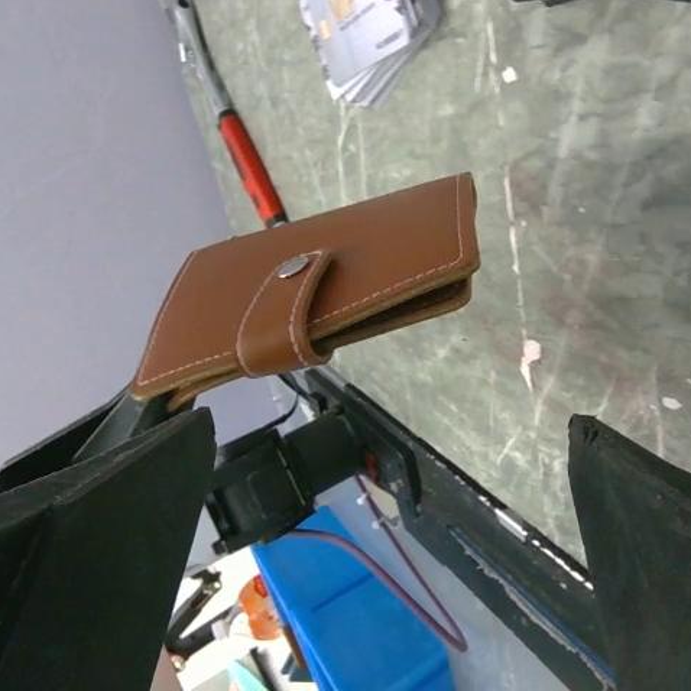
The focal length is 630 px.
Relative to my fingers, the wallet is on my left.
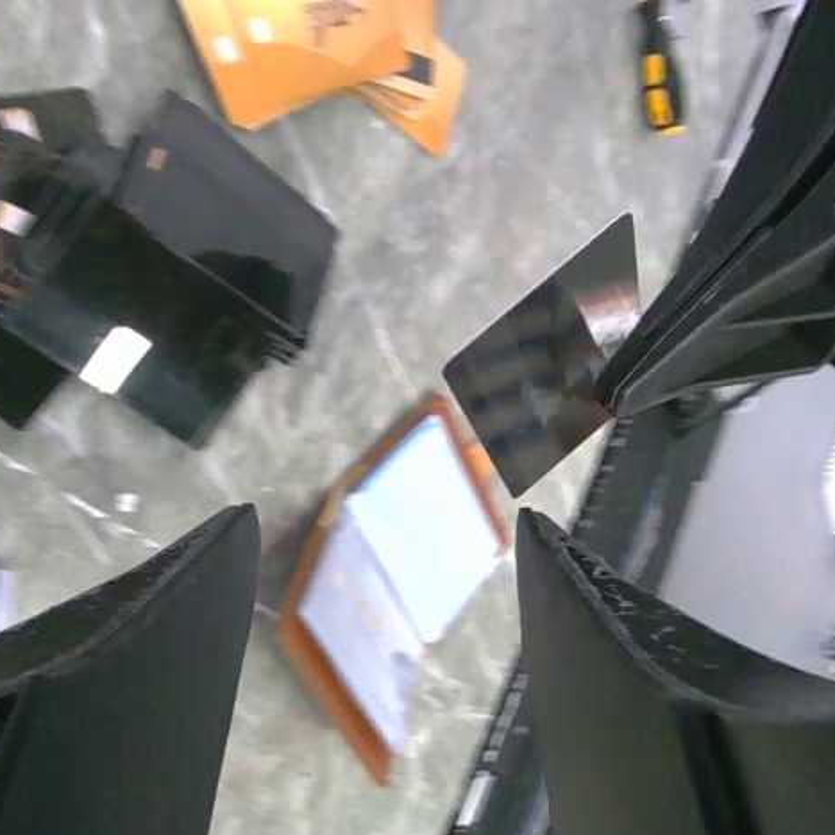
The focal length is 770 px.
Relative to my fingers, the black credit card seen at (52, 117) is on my left.
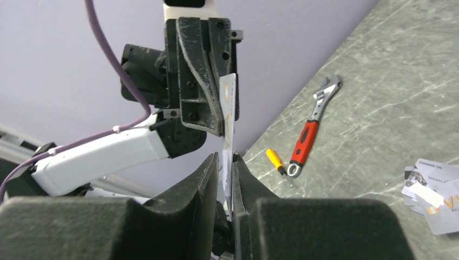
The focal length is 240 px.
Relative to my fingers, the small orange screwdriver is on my right.
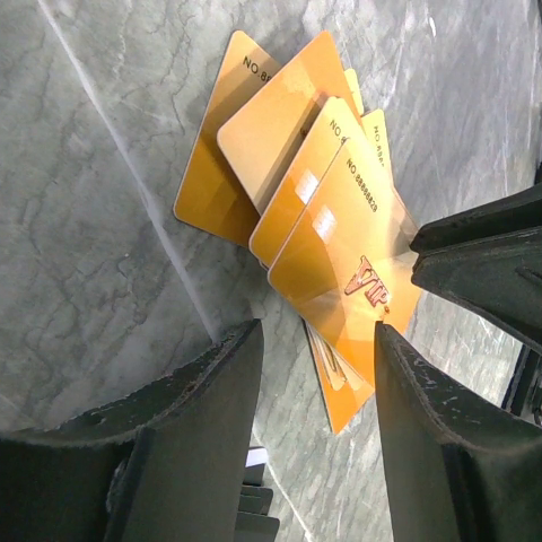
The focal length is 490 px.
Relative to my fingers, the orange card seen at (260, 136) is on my left.
